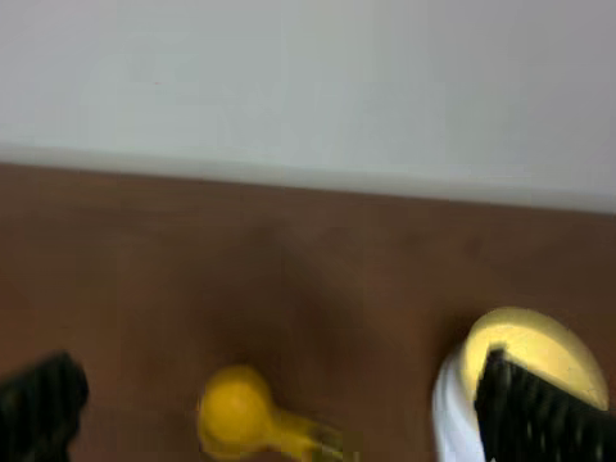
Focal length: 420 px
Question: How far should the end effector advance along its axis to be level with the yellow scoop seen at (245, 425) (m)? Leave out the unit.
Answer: 0.187

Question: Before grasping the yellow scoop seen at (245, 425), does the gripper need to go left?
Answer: Yes.

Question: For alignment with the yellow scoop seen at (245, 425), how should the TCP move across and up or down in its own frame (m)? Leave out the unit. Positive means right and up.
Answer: [-0.034, -0.247]

